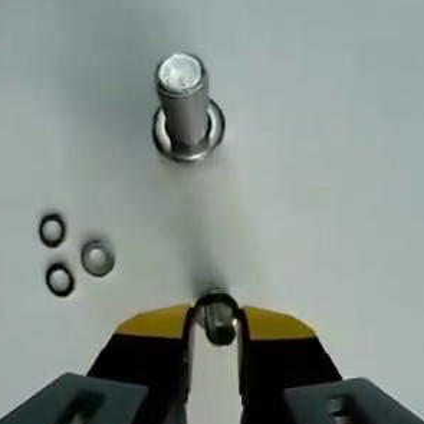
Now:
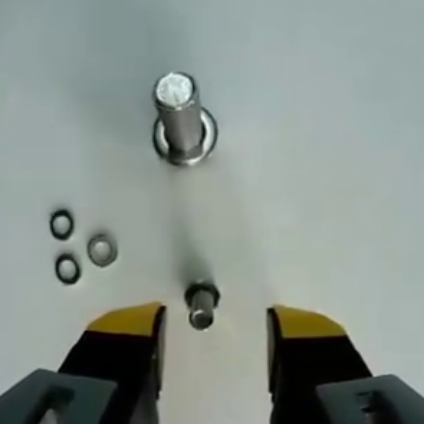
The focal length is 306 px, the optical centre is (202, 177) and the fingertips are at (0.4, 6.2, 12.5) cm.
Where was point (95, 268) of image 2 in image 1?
[90, 277]
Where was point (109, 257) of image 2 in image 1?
[105, 265]
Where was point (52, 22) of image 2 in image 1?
[42, 13]
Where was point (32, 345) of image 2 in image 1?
[24, 363]
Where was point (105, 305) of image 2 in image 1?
[114, 315]
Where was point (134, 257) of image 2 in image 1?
[133, 265]
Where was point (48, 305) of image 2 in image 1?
[39, 319]
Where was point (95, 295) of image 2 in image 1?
[91, 307]
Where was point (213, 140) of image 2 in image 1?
[219, 133]
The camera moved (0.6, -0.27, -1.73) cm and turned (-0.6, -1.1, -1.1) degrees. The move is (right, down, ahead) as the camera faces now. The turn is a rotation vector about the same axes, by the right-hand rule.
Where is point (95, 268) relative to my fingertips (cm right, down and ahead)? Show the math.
Same point in image 1: (90, 277)
Lens distortion: too large to triangulate
Depth by eye: about 16.9 cm
Right of the camera: about -6.4 cm
Down from the camera: about 5.4 cm
Offset = (right, down, depth) - fingertips = (-6.4, 5.4, 16.9) - (0.4, 6.2, 12.5) = (-6.8, -0.8, 4.4) cm
Would closing now pinch that exact spot? no
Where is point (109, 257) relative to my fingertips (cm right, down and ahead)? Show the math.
Same point in image 1: (105, 265)
Lens distortion: too large to triangulate
Depth by eye: about 17.0 cm
Right of the camera: about -5.5 cm
Down from the camera: about 4.7 cm
Offset = (right, down, depth) - fingertips = (-5.5, 4.7, 17.0) - (0.4, 6.2, 12.5) = (-5.9, -1.5, 4.5) cm
Would closing now pinch that exact spot? no
